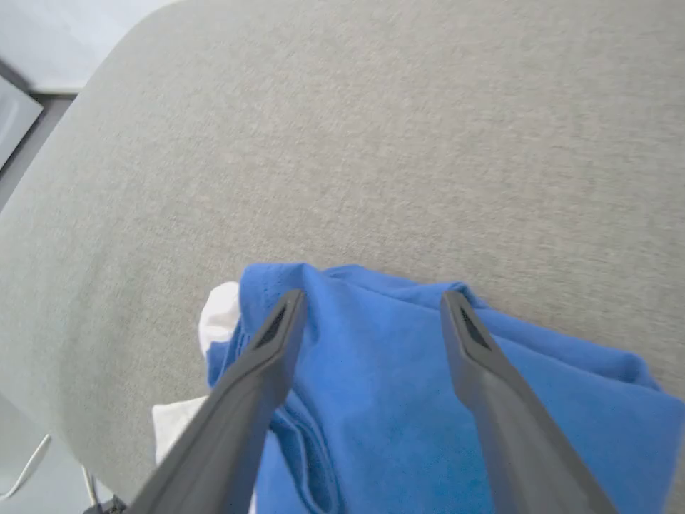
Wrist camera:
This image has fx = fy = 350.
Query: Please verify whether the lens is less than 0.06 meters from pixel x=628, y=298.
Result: no
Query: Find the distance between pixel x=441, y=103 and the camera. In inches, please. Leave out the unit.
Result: 8.7
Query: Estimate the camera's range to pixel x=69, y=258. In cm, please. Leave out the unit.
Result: 30.8
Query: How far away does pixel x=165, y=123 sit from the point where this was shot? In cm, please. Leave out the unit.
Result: 32.1
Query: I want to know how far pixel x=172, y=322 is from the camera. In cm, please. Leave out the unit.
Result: 23.8
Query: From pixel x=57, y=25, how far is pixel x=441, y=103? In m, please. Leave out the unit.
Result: 1.141
